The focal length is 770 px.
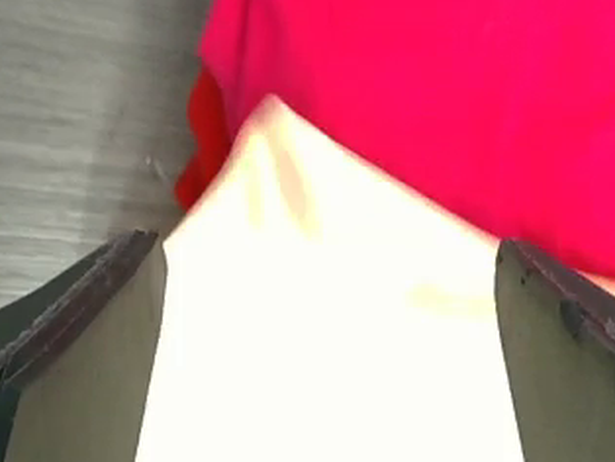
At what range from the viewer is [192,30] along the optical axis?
0.854 ft

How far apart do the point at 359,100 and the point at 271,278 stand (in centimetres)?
6.4

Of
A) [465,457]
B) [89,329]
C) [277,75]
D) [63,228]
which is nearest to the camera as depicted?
[89,329]

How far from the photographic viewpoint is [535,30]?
272mm

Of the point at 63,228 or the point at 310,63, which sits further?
the point at 63,228

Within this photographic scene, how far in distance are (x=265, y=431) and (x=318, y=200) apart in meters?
0.082

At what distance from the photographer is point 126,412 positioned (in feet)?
0.415

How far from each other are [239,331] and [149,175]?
0.061 meters

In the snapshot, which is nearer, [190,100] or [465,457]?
[190,100]

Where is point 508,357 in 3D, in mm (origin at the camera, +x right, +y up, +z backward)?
(36, -22, -138)

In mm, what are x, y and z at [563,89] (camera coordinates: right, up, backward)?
(97, 54, -285)

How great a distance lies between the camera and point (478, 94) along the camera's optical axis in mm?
267

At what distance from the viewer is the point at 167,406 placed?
249 mm

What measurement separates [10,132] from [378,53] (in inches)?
4.72

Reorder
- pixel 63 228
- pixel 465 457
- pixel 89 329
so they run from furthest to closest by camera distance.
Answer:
pixel 465 457 → pixel 63 228 → pixel 89 329

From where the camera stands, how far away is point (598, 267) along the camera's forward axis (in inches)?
11.89

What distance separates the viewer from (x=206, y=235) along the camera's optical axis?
0.767 feet

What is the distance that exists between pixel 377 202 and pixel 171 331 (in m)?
0.079

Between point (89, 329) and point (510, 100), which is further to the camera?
point (510, 100)

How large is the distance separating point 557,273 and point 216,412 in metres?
0.166

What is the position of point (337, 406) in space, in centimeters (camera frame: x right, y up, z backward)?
(1.1, -6.3, -28.5)

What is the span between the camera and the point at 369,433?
0.294 m

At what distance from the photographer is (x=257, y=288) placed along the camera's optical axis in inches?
9.91
